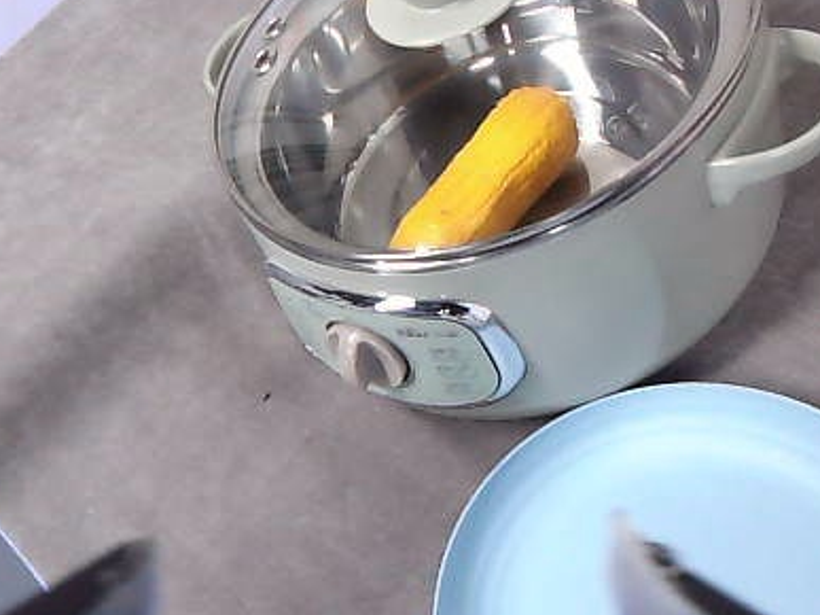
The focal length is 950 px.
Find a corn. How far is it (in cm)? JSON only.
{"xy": [526, 143], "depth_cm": 43.9}
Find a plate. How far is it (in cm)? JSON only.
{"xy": [776, 503], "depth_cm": 39.3}
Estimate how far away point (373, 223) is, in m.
0.502
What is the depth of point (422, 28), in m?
0.382
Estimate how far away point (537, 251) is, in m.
0.348
